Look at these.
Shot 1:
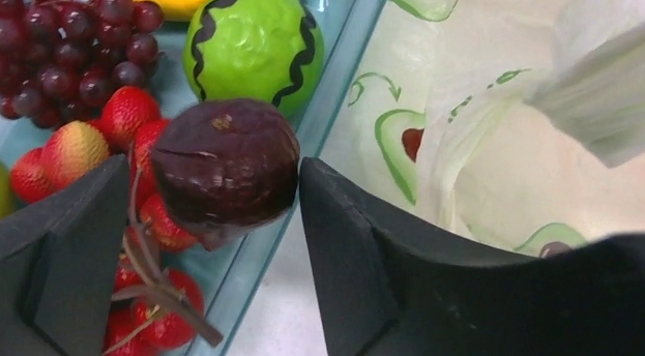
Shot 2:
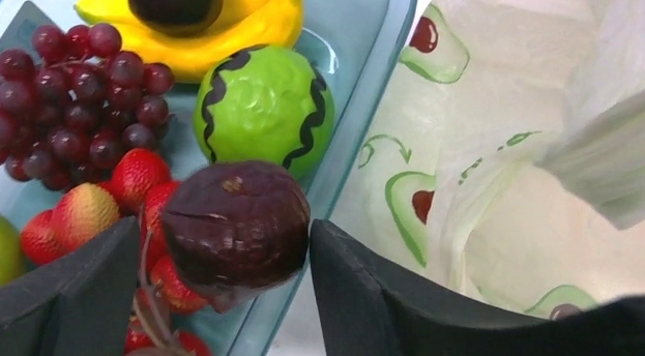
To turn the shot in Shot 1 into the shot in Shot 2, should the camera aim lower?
no
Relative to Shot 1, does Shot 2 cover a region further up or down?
up
